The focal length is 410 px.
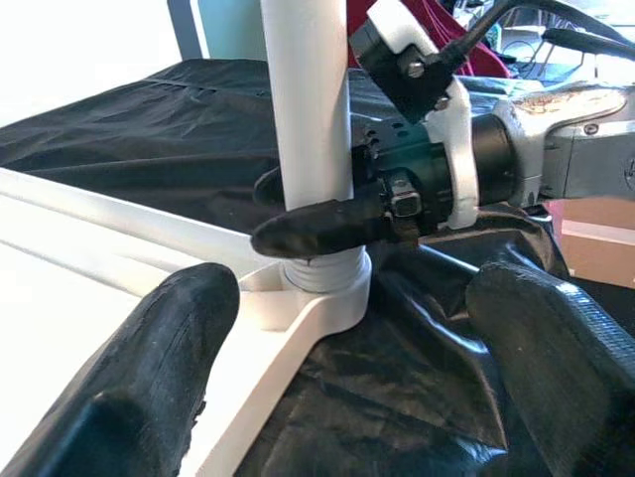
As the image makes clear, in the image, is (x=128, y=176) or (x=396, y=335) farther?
(x=128, y=176)

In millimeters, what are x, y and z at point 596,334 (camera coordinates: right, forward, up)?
(44, 65, -16)

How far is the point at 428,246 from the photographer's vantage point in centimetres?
30.4

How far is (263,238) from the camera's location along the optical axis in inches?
8.03

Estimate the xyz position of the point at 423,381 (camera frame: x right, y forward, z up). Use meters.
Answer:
(0.055, 0.220, -0.079)

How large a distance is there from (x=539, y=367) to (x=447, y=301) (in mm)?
187

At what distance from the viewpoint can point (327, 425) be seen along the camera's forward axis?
0.678 feet

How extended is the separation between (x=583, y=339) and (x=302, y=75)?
0.485ft

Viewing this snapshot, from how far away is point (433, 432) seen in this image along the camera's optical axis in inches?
7.79

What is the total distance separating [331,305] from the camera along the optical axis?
0.23 meters

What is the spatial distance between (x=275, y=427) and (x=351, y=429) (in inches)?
1.55

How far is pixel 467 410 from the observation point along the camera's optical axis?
8.06 inches

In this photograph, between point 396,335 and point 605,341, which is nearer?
point 605,341

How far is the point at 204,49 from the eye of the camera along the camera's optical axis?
37.80 inches

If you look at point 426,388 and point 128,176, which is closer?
point 426,388

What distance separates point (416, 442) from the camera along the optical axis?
0.20 metres

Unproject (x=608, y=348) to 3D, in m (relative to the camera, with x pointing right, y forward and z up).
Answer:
(0.045, 0.063, -0.017)

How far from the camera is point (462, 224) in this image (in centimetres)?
20.4

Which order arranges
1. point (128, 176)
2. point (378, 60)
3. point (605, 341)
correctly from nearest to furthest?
1. point (605, 341)
2. point (378, 60)
3. point (128, 176)

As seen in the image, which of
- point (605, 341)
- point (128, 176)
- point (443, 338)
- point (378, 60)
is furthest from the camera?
point (128, 176)

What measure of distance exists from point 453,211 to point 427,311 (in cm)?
7.9

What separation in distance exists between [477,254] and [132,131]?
49.2 cm

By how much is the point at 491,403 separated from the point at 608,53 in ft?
0.60
